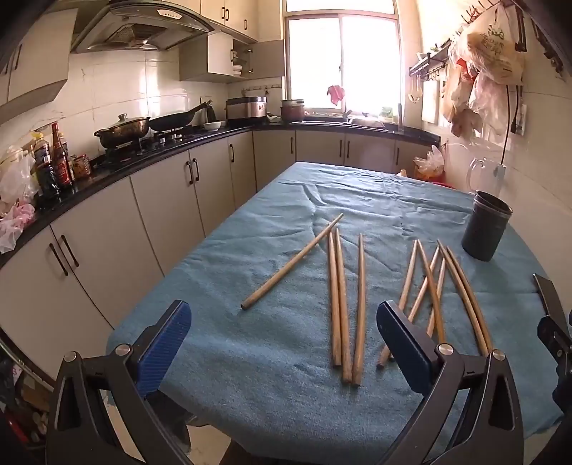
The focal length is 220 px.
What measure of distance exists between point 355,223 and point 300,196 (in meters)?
0.145

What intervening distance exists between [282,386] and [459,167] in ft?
4.382

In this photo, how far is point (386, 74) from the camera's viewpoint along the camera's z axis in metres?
1.463

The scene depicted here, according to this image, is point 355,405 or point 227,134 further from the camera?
point 227,134

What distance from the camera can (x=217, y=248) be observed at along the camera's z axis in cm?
30.3

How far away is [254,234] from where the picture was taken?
33.3 centimetres

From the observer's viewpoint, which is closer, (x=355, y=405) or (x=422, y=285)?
(x=355, y=405)

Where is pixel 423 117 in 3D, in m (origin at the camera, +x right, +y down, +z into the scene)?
(1.170, -1.015, 1.365)

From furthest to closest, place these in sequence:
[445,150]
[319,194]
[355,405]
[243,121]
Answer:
[243,121], [445,150], [319,194], [355,405]

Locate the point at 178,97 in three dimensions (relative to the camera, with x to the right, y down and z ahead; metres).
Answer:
(-0.859, -1.140, 1.358)

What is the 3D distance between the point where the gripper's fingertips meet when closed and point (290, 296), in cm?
10.5

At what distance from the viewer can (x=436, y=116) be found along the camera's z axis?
1.139 meters

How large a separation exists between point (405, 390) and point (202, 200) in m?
1.262

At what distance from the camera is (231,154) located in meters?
1.385

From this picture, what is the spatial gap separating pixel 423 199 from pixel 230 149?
1.252 meters

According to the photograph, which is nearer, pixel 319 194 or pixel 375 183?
pixel 319 194

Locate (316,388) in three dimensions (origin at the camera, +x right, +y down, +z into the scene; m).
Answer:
(0.025, 0.118, 0.143)

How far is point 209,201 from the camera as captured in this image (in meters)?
1.277

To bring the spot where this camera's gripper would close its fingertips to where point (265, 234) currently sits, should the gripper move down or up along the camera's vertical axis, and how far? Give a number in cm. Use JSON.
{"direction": "up", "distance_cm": 4.1}

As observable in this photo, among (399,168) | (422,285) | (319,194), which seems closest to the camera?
(422,285)

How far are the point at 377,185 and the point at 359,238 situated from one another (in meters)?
0.291

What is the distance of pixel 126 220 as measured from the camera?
0.716 m

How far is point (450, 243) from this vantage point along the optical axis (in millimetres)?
312

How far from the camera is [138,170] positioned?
727 mm

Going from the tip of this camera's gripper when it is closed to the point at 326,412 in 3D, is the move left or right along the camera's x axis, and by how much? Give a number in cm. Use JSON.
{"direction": "right", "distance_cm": 3.2}

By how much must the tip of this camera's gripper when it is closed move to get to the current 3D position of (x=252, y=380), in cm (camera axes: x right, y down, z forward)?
(-2.5, 7.9, 1.9)

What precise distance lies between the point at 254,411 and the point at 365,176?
62.2cm
